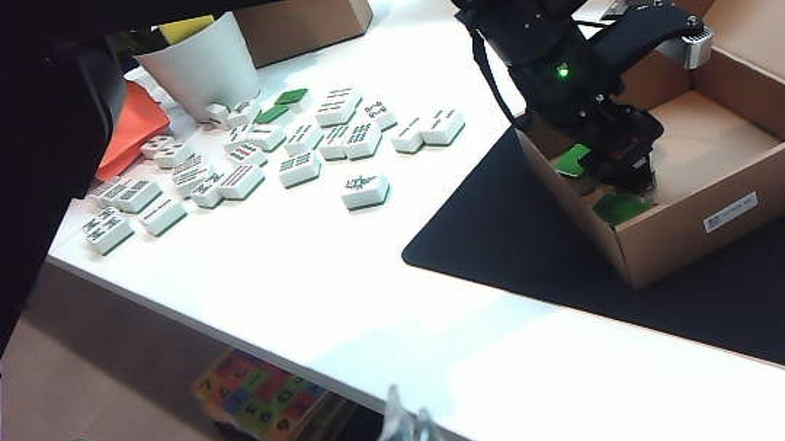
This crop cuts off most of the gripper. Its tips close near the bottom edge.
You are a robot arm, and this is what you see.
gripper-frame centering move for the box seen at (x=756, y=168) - 0.194 metres right, then 0.151 metres down
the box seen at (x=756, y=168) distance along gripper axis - 0.328 metres
